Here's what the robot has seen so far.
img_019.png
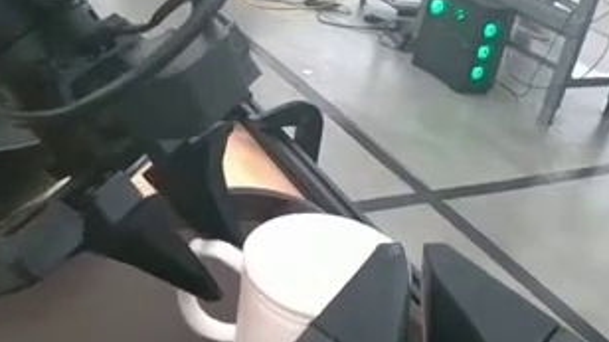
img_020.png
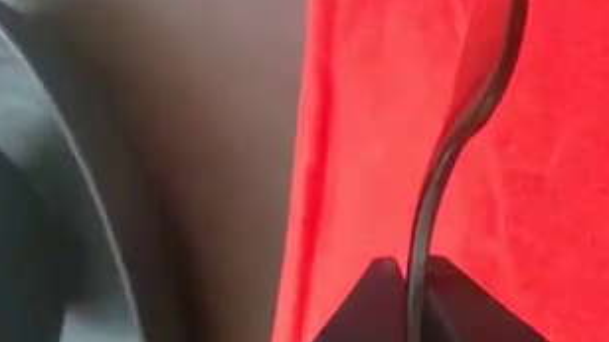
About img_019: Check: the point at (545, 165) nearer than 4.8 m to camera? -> Yes.
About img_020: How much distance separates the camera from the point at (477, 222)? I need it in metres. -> 0.14 m.
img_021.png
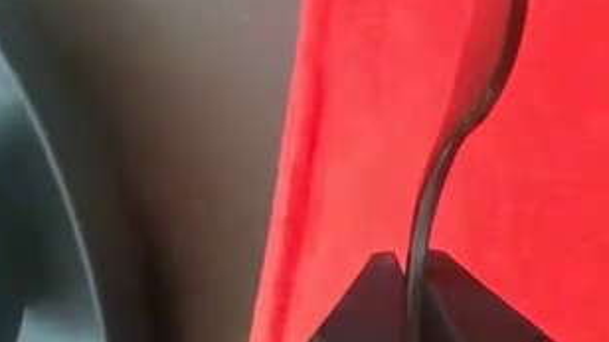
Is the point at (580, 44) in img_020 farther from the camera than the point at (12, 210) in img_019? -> No.
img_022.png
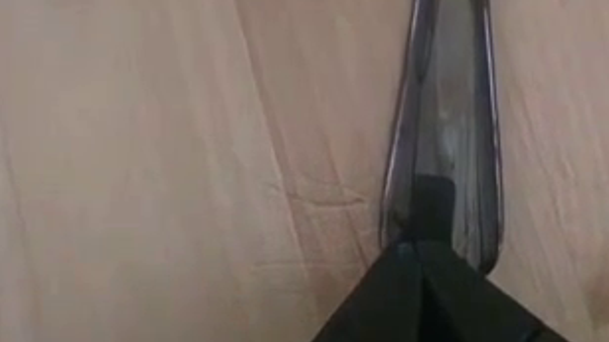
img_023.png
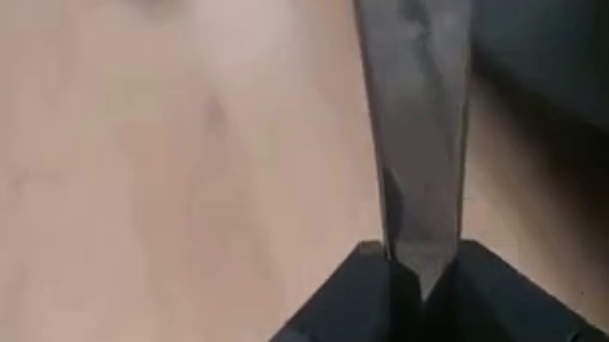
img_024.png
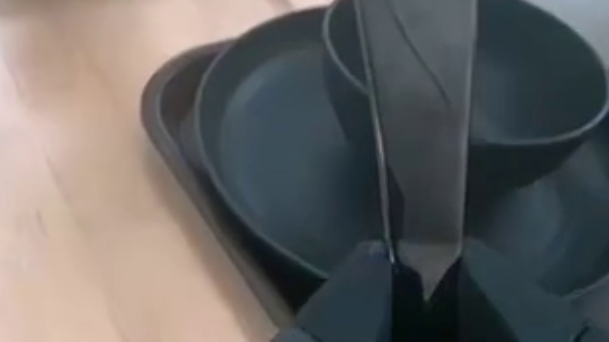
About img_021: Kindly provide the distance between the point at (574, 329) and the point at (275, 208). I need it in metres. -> 0.08 m.
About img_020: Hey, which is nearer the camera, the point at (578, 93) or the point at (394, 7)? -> The point at (578, 93).
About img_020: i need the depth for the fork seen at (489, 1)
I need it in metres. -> 0.13 m.
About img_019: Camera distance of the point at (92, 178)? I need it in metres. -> 0.27 m.
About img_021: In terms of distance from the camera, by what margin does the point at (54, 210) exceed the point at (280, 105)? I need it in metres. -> 0.06 m.
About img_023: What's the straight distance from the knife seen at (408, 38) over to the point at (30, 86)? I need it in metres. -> 0.28 m.
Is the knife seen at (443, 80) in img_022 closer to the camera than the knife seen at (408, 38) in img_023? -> No.
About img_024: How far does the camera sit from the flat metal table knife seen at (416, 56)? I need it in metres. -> 0.09 m.
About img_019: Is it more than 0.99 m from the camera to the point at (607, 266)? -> Yes.
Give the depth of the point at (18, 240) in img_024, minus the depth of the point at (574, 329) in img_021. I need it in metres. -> 0.20 m.
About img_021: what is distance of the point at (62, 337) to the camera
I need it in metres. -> 0.26 m.
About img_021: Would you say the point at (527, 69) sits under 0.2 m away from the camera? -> Yes.
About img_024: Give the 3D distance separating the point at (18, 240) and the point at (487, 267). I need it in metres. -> 0.28 m.
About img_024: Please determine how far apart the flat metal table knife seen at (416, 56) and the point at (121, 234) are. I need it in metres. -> 0.27 m.
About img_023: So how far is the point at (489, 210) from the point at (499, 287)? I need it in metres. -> 0.19 m.
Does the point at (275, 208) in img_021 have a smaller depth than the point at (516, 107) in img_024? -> Yes.
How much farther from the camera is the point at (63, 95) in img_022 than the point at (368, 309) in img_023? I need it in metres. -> 0.04 m.
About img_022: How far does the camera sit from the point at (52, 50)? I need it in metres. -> 0.12 m.
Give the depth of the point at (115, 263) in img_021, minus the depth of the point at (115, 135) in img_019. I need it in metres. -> -0.08 m.
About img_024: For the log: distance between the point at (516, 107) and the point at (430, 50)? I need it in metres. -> 0.30 m.
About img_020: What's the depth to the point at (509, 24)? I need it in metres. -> 0.13 m.
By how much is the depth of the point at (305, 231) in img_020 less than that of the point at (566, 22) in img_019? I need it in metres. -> 2.74 m.
